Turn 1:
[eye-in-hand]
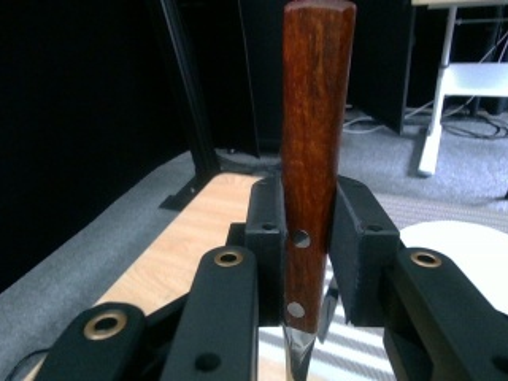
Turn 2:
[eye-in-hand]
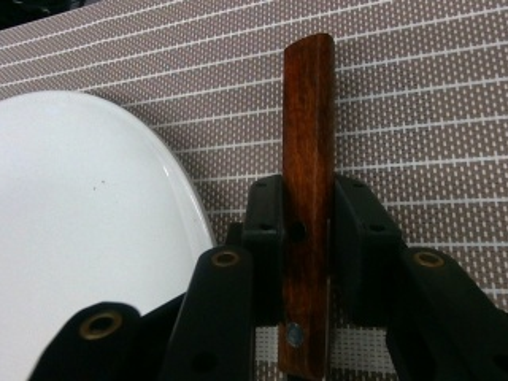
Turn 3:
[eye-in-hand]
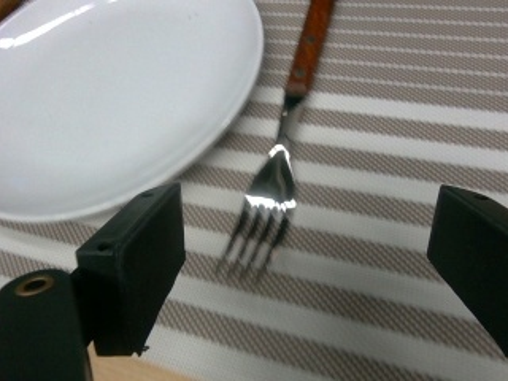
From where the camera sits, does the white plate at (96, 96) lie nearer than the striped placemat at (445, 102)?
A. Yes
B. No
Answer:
B
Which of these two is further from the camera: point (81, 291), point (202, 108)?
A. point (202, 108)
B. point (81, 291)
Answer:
A
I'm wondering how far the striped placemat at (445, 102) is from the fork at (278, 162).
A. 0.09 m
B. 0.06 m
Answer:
A
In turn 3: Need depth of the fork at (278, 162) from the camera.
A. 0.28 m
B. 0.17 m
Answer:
B
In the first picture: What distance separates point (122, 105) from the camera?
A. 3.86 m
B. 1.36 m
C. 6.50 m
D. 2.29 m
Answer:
B
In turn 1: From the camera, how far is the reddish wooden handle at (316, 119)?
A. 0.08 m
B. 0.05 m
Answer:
A
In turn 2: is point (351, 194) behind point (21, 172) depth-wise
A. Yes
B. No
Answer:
B
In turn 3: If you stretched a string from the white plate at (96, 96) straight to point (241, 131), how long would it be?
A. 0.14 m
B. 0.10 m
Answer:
B
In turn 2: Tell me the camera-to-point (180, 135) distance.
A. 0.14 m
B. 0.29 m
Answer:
A
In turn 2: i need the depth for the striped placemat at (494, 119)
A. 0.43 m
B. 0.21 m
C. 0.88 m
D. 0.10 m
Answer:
D
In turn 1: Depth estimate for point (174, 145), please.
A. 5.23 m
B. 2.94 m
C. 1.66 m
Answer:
C
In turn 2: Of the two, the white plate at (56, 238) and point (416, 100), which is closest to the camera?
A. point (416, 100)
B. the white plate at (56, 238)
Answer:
A
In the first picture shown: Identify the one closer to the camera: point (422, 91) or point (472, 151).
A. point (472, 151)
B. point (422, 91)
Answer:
A
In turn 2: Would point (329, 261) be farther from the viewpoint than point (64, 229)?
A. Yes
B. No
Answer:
B
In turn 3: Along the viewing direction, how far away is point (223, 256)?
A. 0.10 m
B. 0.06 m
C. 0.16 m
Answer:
C
